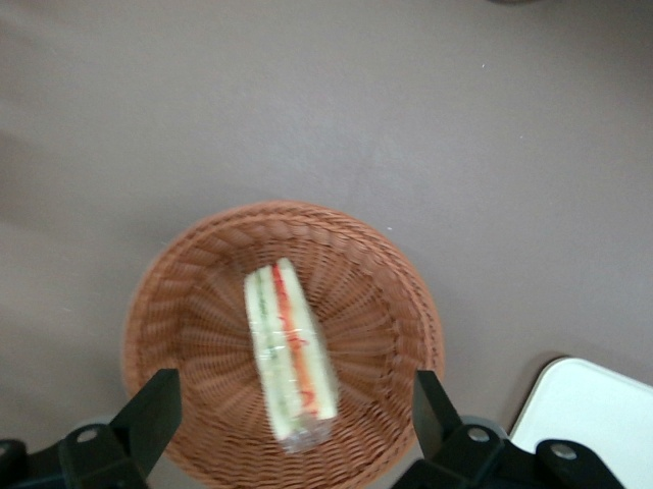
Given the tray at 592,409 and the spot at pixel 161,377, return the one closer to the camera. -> The spot at pixel 161,377.
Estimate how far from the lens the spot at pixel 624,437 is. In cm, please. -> 43.0 centimetres.
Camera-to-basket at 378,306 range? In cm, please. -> 39.7 centimetres.
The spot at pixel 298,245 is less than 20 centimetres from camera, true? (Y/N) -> N.
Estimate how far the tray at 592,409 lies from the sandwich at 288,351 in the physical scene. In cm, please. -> 34.7 centimetres.
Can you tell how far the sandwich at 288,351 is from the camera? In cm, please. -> 31.5 centimetres.
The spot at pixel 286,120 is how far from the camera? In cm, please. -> 38.5 centimetres.
